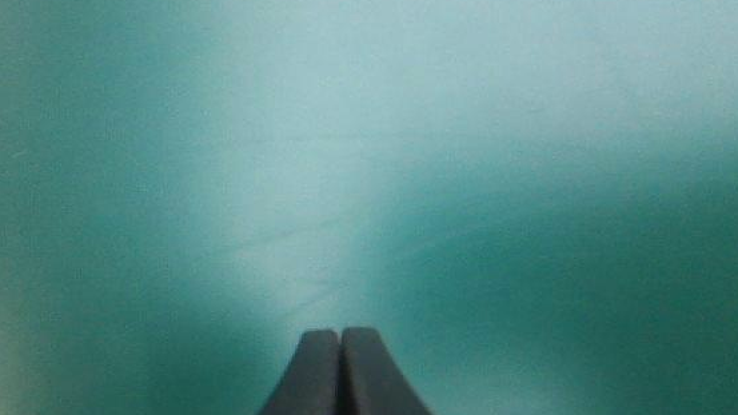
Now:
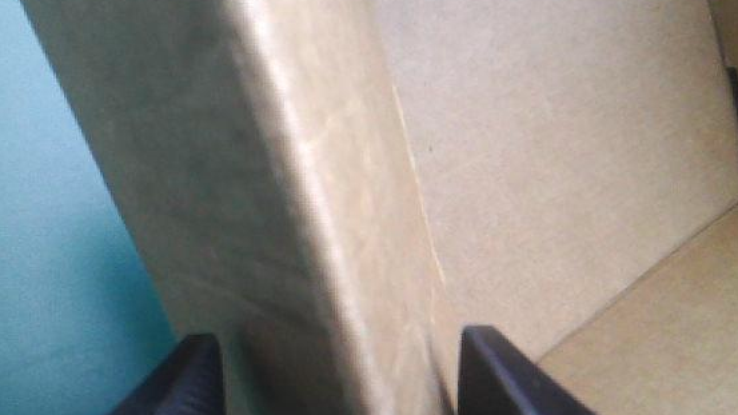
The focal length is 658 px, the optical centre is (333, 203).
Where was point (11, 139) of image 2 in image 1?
out of view
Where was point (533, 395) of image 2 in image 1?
on the gripper
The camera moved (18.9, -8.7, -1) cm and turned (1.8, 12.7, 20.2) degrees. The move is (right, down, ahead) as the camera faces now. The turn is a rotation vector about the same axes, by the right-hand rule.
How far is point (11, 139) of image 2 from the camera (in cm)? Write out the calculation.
Match in image 1: out of view, so can't triangulate
Depth ≈ 28.9 cm
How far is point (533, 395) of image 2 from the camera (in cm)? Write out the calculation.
Match in image 1: it moves with the camera, so can't triangulate
Depth ≈ 9.0 cm
